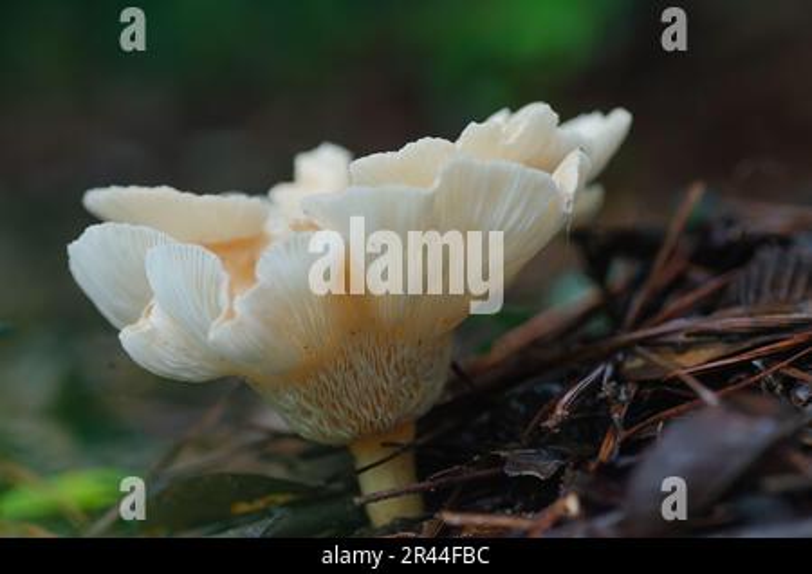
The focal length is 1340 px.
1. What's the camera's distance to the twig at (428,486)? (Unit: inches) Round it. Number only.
8
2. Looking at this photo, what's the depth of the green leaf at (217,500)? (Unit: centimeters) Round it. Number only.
22
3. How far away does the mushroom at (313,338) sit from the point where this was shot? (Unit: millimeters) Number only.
186
